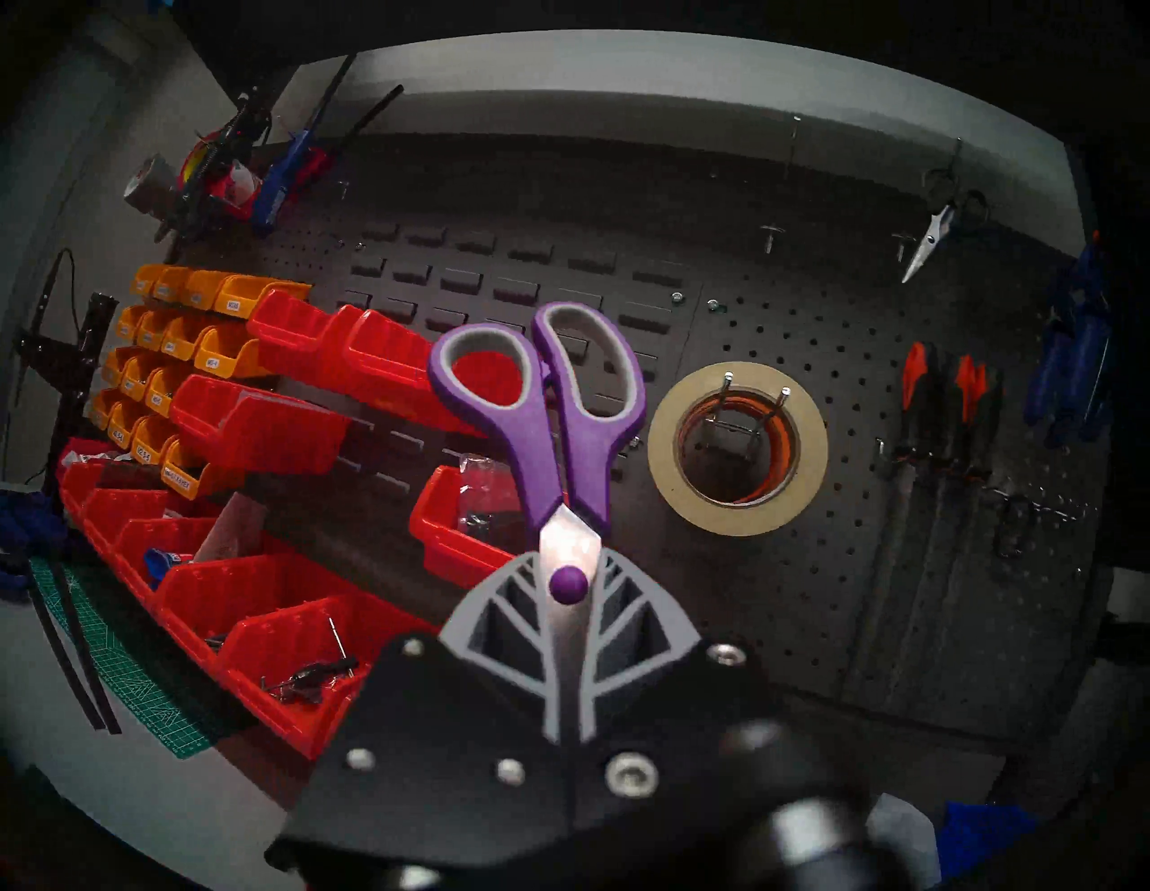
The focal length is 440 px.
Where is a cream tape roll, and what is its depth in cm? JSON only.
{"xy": [796, 437], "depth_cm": 27.4}
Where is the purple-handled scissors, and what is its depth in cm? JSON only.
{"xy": [568, 533], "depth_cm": 11.1}
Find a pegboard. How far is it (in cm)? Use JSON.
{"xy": [437, 233], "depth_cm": 51.5}
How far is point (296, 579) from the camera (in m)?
0.448
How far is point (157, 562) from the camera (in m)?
0.368
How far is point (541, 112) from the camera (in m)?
0.642
